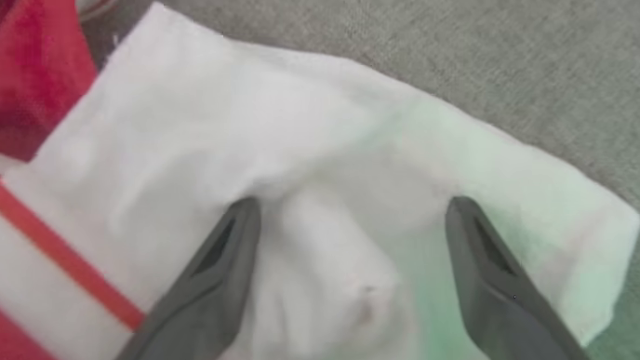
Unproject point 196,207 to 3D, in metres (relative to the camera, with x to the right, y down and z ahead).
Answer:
(-0.025, 0.005, 0.095)

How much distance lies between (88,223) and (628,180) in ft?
0.378

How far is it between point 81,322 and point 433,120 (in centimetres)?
7.9

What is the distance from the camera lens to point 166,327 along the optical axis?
7.5cm

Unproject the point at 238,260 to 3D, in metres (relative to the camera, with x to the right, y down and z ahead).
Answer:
(-0.015, 0.015, 0.089)

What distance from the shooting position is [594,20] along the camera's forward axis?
108 millimetres

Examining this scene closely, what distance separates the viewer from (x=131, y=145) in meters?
0.093

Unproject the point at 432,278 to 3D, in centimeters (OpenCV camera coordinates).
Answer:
(2.4, 2.1, 10.1)

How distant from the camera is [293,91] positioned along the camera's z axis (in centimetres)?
9.9

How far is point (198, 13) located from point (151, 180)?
0.057m

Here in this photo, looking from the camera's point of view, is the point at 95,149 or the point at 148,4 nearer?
the point at 95,149

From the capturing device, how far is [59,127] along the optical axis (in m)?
0.091

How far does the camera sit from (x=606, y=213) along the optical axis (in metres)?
0.100

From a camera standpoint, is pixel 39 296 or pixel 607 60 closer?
pixel 39 296

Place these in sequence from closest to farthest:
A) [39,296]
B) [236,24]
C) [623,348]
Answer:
[39,296] < [623,348] < [236,24]

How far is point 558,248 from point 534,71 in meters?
0.043

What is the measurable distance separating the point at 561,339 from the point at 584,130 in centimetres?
5.8

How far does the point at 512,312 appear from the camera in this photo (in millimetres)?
76

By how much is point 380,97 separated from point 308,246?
3.7 centimetres

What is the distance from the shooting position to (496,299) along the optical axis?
0.257ft

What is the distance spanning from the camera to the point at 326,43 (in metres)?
0.118

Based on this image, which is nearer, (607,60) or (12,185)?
(12,185)

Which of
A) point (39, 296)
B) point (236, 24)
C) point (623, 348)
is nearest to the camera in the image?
point (39, 296)
